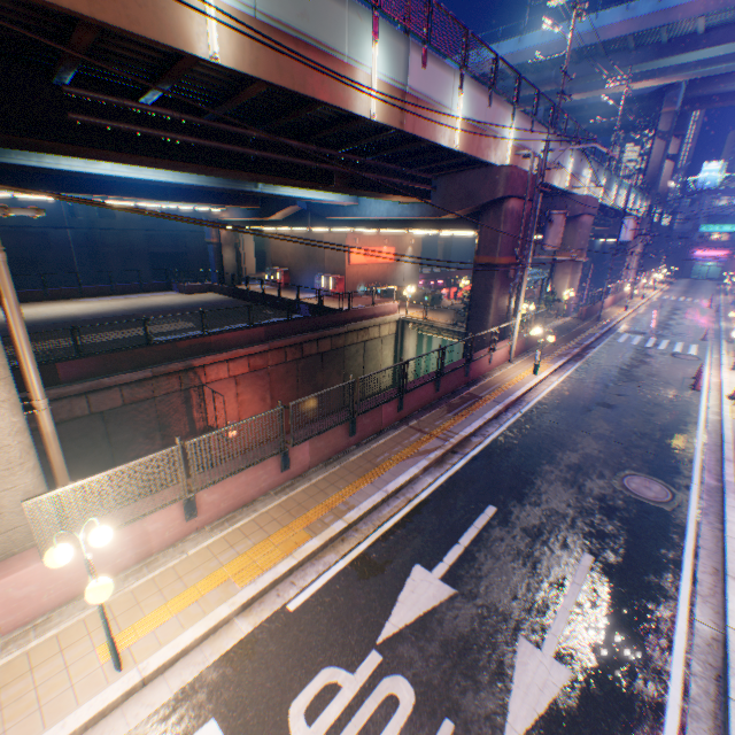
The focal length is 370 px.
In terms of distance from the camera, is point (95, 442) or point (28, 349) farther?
point (95, 442)

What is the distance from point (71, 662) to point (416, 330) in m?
26.1

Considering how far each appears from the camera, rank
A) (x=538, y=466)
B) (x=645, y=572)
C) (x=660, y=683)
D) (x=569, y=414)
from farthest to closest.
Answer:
(x=569, y=414) > (x=538, y=466) > (x=645, y=572) > (x=660, y=683)

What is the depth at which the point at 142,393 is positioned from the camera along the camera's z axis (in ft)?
53.2

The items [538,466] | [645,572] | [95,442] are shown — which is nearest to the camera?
[645,572]

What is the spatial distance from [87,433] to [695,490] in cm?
2094

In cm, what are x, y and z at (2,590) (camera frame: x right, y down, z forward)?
(-545, 334, 549)

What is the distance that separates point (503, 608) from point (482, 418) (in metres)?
7.10

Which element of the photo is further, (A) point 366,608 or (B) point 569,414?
(B) point 569,414

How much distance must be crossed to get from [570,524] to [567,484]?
1.66 m

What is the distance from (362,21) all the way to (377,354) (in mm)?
19899

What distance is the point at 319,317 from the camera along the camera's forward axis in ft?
75.7

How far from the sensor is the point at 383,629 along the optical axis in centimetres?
615

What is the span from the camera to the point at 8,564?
571 centimetres

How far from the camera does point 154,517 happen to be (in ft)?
22.9

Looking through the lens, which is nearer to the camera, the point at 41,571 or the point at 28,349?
the point at 41,571

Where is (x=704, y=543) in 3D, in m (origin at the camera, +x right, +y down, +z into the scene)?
(7.44, 3.89, 8.11)

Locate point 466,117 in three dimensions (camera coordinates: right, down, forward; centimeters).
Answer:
(403, -1014, 1491)

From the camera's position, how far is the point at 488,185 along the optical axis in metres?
17.9

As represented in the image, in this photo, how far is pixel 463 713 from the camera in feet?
16.7

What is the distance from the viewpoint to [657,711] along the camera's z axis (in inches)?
204

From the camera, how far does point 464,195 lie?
18.8m

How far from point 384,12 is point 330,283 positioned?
25.2 metres
